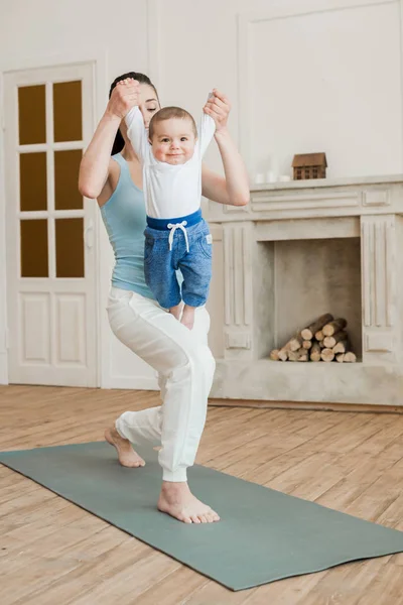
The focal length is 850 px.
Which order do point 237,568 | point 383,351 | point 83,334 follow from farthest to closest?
point 83,334
point 383,351
point 237,568

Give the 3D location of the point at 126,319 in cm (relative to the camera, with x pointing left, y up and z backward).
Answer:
(23, -5, -258)

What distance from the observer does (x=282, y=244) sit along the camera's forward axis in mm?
5293

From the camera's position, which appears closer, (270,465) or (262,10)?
(270,465)

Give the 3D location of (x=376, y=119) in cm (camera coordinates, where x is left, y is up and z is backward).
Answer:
(-105, 109, -505)

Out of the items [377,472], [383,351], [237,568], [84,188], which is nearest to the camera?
[237,568]

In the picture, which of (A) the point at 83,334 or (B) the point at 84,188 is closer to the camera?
(B) the point at 84,188

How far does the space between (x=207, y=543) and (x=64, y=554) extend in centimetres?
38

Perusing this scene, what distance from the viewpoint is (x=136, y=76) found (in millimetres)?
2779

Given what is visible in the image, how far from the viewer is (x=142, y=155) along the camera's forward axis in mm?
2508

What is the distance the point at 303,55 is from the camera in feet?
17.1

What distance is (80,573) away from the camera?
2064mm

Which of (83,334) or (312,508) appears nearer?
(312,508)

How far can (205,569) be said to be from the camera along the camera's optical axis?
6.74ft

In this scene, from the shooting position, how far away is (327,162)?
5145mm

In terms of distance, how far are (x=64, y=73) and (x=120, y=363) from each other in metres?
2.08

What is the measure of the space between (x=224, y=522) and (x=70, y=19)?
447 centimetres

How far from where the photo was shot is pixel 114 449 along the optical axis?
3.56m

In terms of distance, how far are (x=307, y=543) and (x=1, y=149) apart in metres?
4.72

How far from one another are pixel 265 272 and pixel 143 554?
123 inches

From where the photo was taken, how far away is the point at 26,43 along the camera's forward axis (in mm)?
6102

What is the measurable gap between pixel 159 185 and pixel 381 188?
241 centimetres

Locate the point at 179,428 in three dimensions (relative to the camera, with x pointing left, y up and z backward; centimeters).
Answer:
(6, -36, -244)
